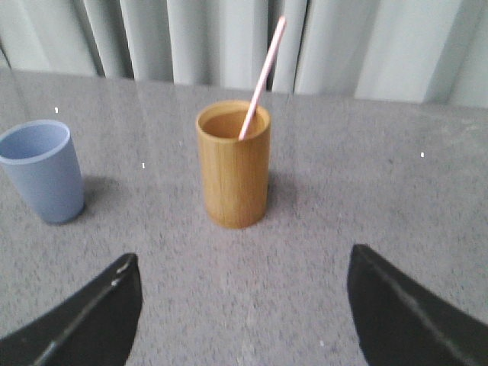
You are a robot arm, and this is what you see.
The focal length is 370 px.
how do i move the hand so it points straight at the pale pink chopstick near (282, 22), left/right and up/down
1.5 inches to the right / 3.2 inches up
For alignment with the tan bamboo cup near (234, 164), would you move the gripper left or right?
Left
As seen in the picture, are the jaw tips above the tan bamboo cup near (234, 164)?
No
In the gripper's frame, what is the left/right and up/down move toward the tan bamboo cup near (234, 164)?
0.5 inches to the left / 2.2 inches down
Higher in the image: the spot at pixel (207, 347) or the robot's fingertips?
The robot's fingertips
